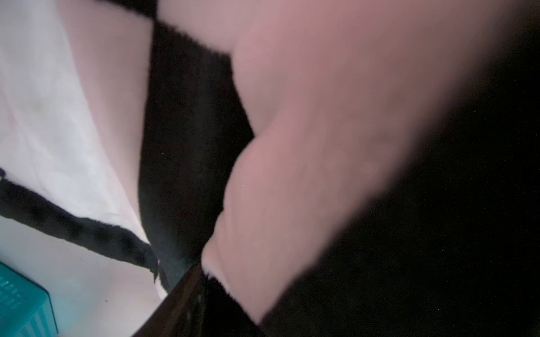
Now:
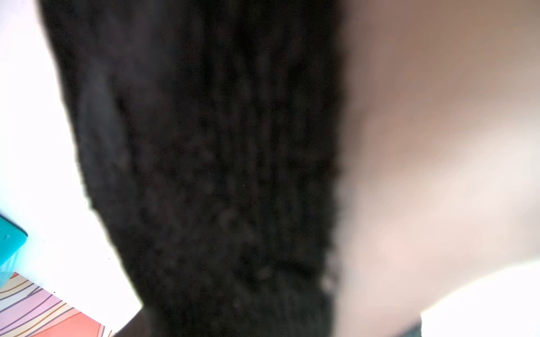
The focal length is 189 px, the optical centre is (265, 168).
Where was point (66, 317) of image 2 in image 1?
out of view
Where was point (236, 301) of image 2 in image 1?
moved
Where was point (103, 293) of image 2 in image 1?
out of view
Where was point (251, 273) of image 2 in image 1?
moved
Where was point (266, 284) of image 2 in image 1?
moved
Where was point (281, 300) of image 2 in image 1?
moved
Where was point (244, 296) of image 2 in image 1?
moved
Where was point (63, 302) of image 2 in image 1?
out of view
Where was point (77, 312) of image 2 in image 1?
out of view
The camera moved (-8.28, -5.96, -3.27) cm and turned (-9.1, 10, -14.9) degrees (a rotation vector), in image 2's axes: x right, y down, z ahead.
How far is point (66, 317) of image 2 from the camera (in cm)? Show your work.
Same point in image 1: out of view, so can't triangulate
Depth by eye ≈ 51.4 cm
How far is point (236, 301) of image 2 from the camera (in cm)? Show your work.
Same point in image 1: it moved, so can't triangulate
Depth by eye ≈ 6.2 cm
